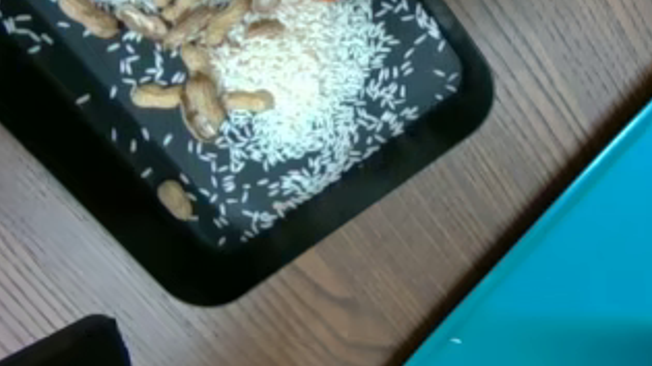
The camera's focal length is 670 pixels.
Report the depth value at the point at (x=504, y=232). Report lengths in m. Leave out the unit. 0.365
Estimate the distance from the camera to the point at (x=154, y=102). Report lengths in m. Leave out the unit. 0.348
The point at (x=123, y=54) — depth? Report lengths in m. Leave out the unit. 0.343
How far off is the point at (x=199, y=27) from whoever took this picture? Report lengths in m. Leave out the unit. 0.332
